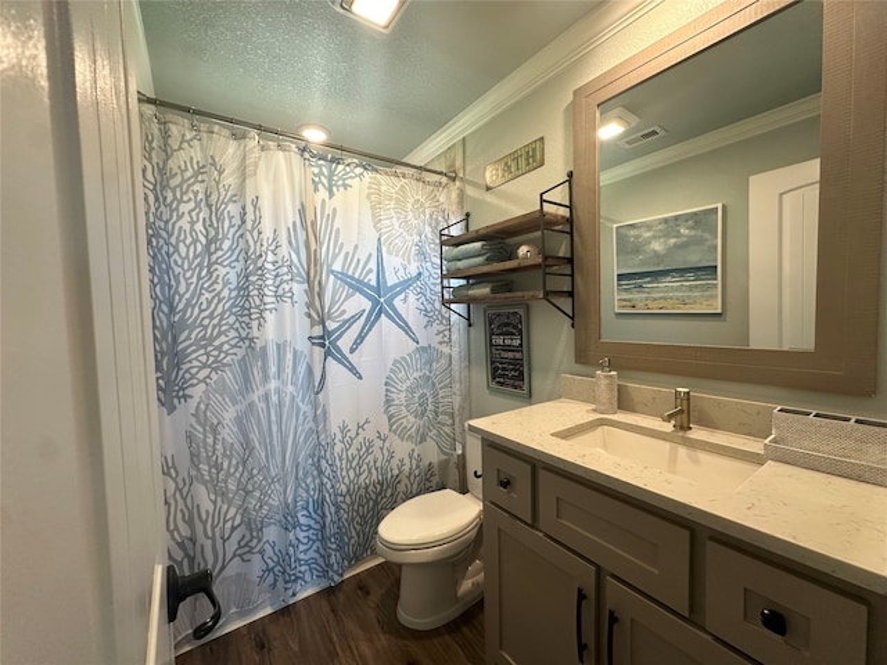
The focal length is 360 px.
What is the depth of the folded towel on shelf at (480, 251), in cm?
171.2
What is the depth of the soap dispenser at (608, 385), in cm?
130.8
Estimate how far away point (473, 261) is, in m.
1.712
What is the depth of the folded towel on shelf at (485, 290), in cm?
172.9
